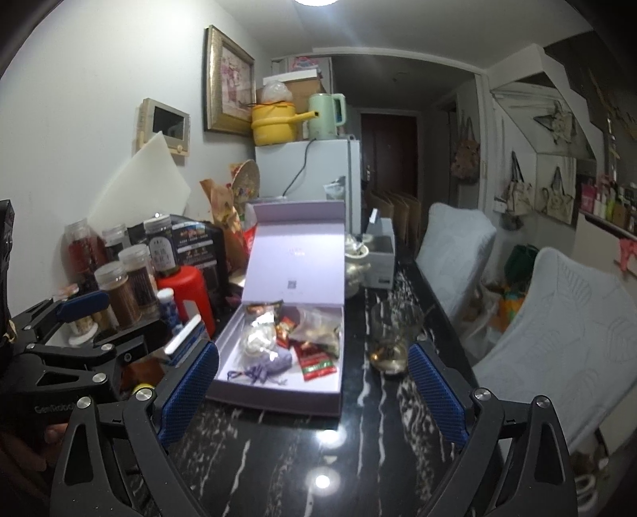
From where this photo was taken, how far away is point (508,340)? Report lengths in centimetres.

I'd estimate 47 cm.

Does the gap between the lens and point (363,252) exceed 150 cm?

Nope.

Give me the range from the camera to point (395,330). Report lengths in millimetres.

Approximately 342 mm.

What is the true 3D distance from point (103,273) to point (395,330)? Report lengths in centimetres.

46 cm

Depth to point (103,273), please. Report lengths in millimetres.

Point (103,273) sits about 281 mm away.

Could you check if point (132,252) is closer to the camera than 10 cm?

Nope.

